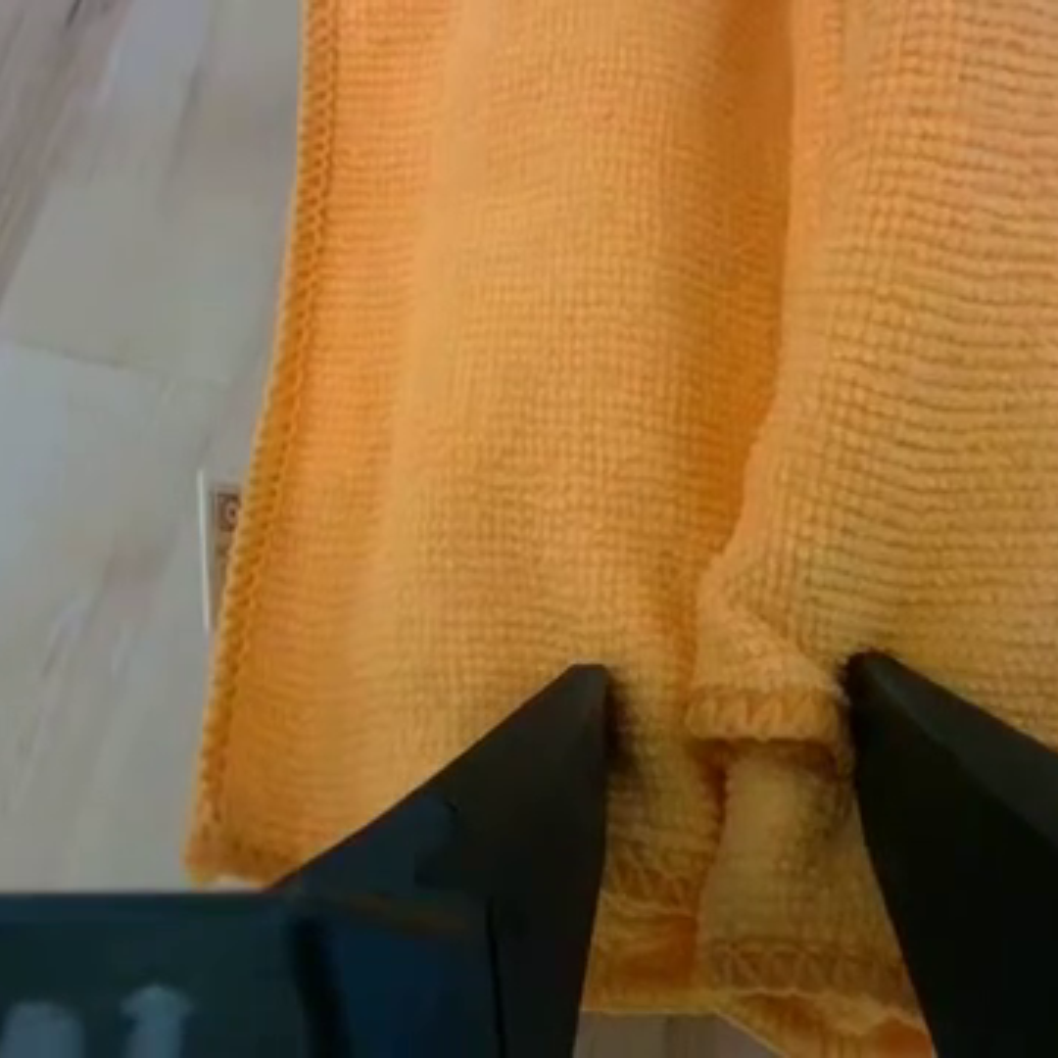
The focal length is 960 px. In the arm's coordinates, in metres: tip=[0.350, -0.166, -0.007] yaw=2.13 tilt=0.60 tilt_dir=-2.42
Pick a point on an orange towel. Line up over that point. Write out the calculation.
Orange towel: at (715, 415)
Where the gripper would land: (722, 704)
Error right in the image ≈ 0.000 m
Error up in the image ≈ 0.033 m
Image right, in the arm's axes = (cos(yaw), sin(yaw)) = (cos(2.13), sin(2.13)) = (-0.531, 0.848)
Image up, in the arm's axes = (-sin(yaw), cos(yaw)) = (-0.848, -0.531)
Move = error right · image right + error up · image up = 0.000 · (-0.531, 0.848) + 0.033 · (-0.848, -0.531) = (-0.028, -0.018) m
Target = tip + move = (0.350, -0.166) + (-0.028, -0.018) = (0.322, -0.184) m
Length of the move = √((-0.028)² + (-0.018)²) = 0.033 m
Lined up before moving (within 0.02 m)? 0.033 ≥ 0.02, so no
